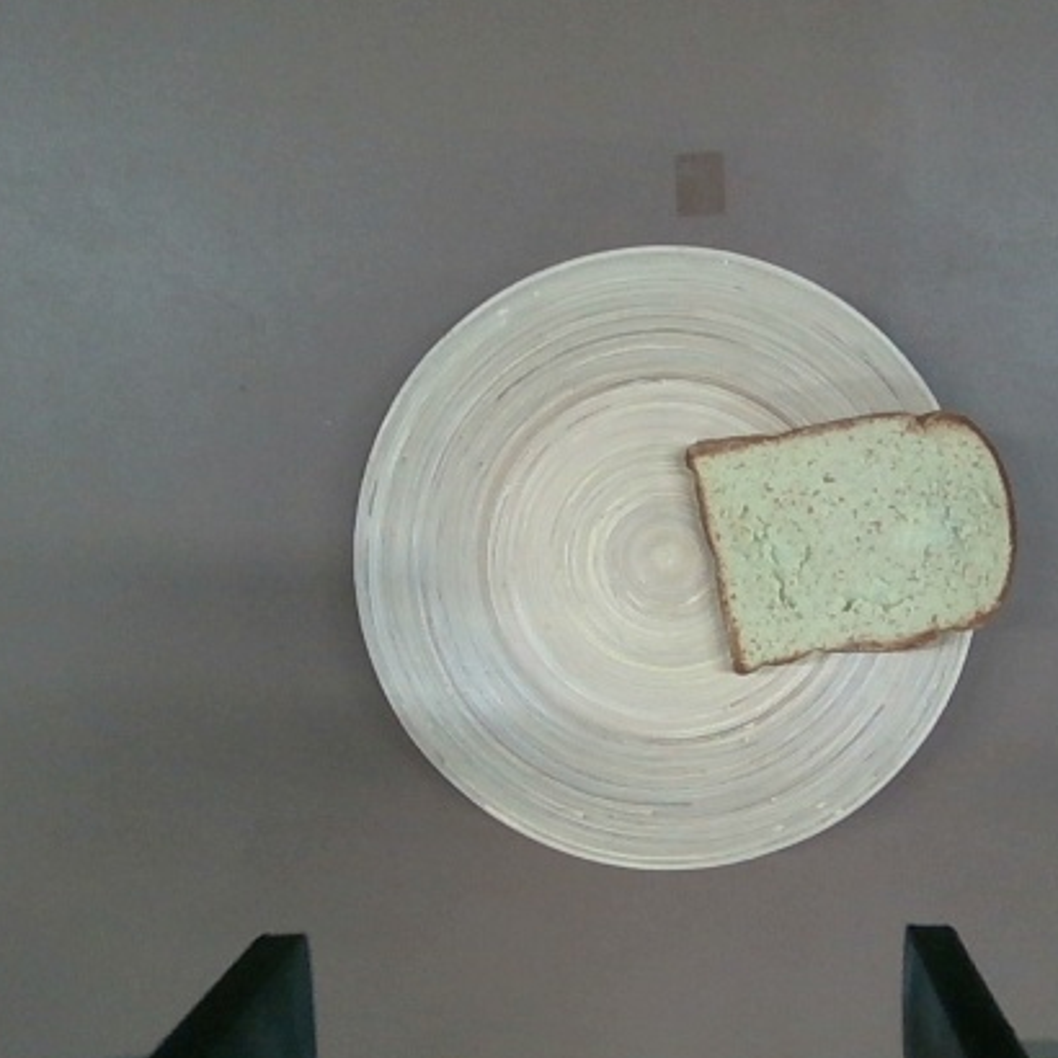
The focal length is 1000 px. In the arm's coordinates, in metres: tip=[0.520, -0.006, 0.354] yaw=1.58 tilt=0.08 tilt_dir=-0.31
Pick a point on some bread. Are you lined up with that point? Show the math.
Bread: at (860, 532)
Spot straight below the gripper: (673, 578)
Error right in the picture ≈ 0.088 m
Error up in the picture ≈ 0.027 m
Picture right, in the arm's axes = (cos(yaw), sin(yaw)) = (cos(1.58), sin(1.58)) = (-0.009, 1.000)
Picture up, in the arm's axes = (-sin(yaw), cos(yaw)) = (-1.000, -0.009)
Move = error right × picture right + error up × picture up = 0.088 × (-0.009, 1.000) + 0.027 × (-1.000, -0.009) = (-0.028, 0.088) m
New position = tip + move = (0.520, -0.006) + (-0.028, 0.088) = (0.492, 0.082) m
Length of the move = √((-0.028)² + 0.088²) = 0.092 m
Lined up (within 0.02 m)? 0.092 ≥ 0.02, so no
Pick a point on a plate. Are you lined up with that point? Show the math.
Plate: at (532, 571)
Spot straight below the gripper: (673, 578)
Error right in the picture ≈ -0.071 m
Error up in the picture ≈ 0.006 m
Picture right, in the arm's axes = (cos(yaw), sin(yaw)) = (cos(1.58), sin(1.58)) = (-0.009, 1.000)
Picture up, in the arm's axes = (-sin(yaw), cos(yaw)) = (-1.000, -0.009)
Move = error right × picture right + error up × picture up = -0.071 × (-0.009, 1.000) + 0.006 × (-1.000, -0.009) = (-0.005, -0.071) m
New position = tip + move = (0.520, -0.006) + (-0.005, -0.071) = (0.515, -0.077) m
Length of the move = √((-0.005)² + (-0.071)²) = 0.071 m
Lined up (within 0.02 m)? 0.071 ≥ 0.02, so no
